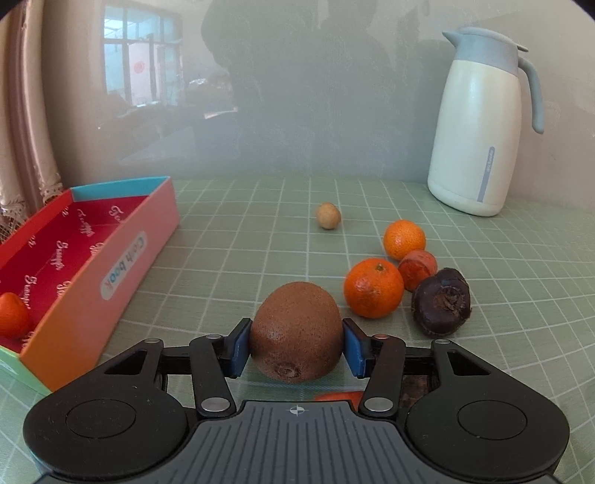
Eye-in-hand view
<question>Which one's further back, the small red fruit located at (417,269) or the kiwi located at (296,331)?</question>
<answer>The small red fruit.</answer>
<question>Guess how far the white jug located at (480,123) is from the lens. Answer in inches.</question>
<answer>10.3 in.</answer>
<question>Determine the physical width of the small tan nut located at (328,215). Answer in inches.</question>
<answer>1.1 in.</answer>
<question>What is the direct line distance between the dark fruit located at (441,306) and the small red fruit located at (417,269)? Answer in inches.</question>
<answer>1.5 in.</answer>
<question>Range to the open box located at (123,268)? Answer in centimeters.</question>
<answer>18.5 cm.</answer>
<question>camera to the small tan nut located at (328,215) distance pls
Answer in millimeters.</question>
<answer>277 mm.</answer>
